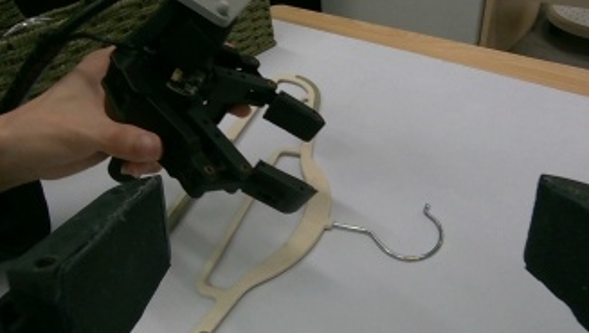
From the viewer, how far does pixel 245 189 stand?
231 mm

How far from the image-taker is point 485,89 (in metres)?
0.394

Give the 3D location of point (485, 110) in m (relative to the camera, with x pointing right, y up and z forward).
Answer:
(0.183, 0.054, 0.367)

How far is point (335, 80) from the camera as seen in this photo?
45.3cm

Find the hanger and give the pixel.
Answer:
[314, 218]

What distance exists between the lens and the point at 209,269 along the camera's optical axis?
0.272 meters

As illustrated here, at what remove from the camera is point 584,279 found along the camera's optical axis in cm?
7.6

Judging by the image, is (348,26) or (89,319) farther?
(348,26)

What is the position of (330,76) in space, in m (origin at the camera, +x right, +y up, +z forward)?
(0.043, 0.106, 0.459)

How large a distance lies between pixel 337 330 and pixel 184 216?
15.5 cm

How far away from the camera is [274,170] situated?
0.226 m

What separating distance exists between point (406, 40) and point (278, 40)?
182mm

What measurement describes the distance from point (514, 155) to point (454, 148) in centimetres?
4.7

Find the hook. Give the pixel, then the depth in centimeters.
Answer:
[409, 258], 25.8 centimeters

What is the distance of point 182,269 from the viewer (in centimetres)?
27.9

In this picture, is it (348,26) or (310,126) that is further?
(348,26)

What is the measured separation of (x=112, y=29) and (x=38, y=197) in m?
0.189

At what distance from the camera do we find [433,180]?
309 millimetres

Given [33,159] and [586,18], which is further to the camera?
[586,18]
